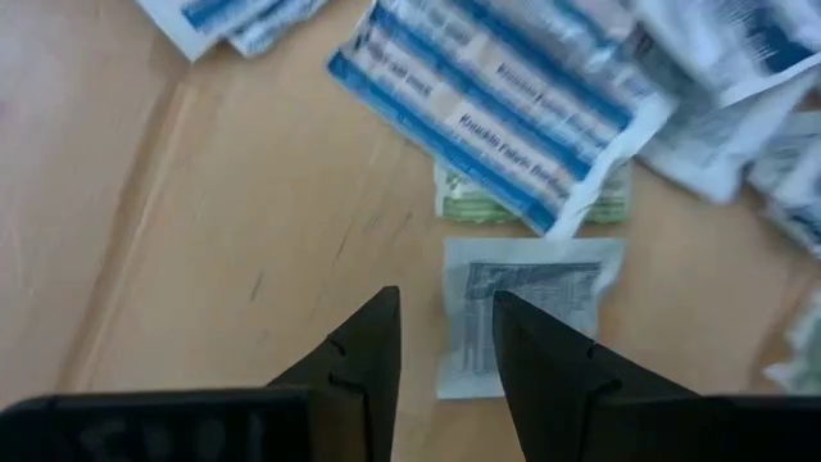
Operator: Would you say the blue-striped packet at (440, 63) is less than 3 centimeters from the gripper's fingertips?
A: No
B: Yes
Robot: A: No
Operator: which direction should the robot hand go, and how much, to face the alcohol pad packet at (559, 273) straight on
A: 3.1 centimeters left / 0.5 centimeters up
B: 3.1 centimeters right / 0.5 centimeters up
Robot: B: 3.1 centimeters right / 0.5 centimeters up
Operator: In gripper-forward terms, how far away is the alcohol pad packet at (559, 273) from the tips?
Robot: 1.0 centimeters
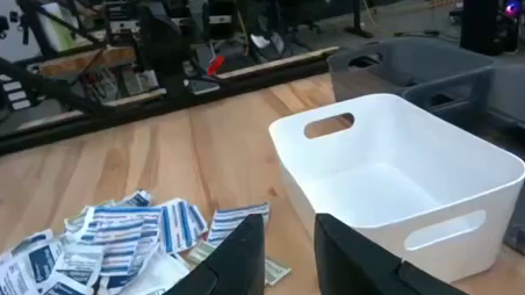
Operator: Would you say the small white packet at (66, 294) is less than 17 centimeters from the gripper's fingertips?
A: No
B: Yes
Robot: A: No
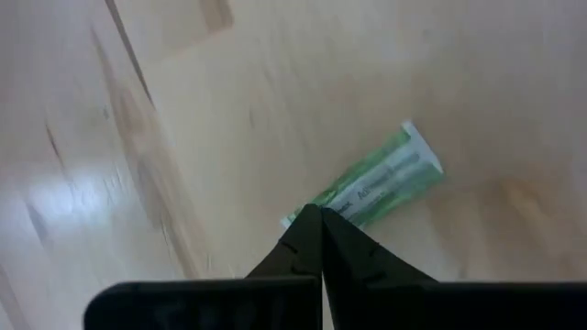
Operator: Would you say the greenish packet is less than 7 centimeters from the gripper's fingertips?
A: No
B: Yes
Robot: B: Yes
